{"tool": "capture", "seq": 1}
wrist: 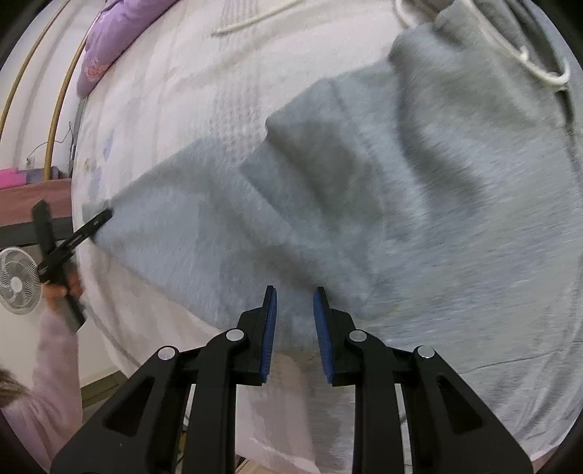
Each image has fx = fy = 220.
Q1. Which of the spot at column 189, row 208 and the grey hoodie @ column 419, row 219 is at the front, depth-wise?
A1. grey hoodie @ column 419, row 219

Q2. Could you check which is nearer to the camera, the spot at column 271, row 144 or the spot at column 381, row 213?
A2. spot at column 381, row 213

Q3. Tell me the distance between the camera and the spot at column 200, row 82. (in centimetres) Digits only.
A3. 16.3

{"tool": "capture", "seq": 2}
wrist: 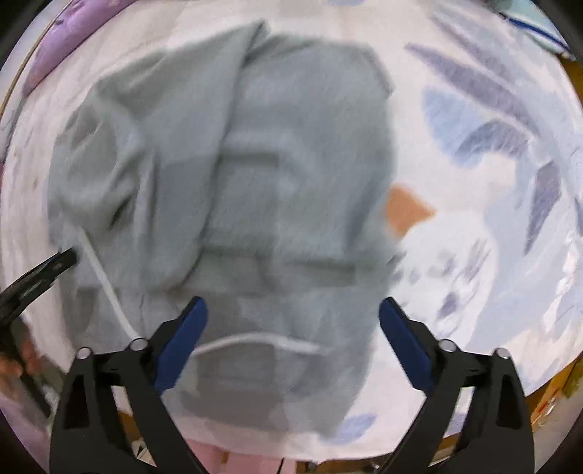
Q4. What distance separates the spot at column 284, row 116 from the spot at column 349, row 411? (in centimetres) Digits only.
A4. 31.8

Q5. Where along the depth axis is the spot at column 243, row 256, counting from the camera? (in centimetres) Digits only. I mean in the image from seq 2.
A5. 18.9

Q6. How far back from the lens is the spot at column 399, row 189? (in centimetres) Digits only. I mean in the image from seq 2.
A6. 18.0

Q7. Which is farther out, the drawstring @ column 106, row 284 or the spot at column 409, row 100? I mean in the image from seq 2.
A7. drawstring @ column 106, row 284

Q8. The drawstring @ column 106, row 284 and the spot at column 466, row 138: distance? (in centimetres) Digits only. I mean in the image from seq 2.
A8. 45.3

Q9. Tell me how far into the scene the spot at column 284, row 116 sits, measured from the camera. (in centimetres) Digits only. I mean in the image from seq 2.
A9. 18.2

